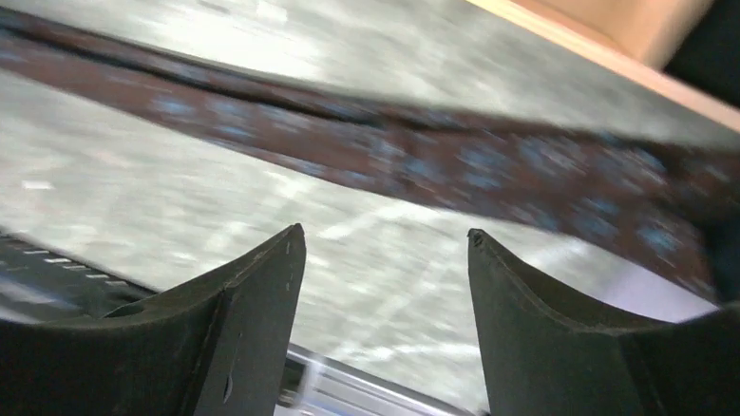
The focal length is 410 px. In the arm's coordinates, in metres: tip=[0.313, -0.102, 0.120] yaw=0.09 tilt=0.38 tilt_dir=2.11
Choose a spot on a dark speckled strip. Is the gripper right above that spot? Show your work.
Dark speckled strip: at (622, 193)
Spot straight below the gripper: (423, 121)
Offset right in the image ≈ 0.120 m
Offset up in the image ≈ -0.035 m
Image right, in the arm's axes = (cos(yaw), sin(yaw)) = (cos(0.09), sin(0.09)) = (0.996, 0.090)
Image up, in the arm's axes = (-sin(yaw), cos(yaw)) = (-0.090, 0.996)
Move = offset right × image right + offset up × image up = 0.120 × (0.996, 0.090) + (-0.035) × (-0.090, 0.996) = (0.123, -0.024) m
Target = tip + move = (0.313, -0.102) + (0.123, -0.024) = (0.436, -0.126) m
Distance to move = √(0.123² + (-0.024)²) = 0.125 m
Lined up (within 0.02 m)? 0.125 ≥ 0.02, so no
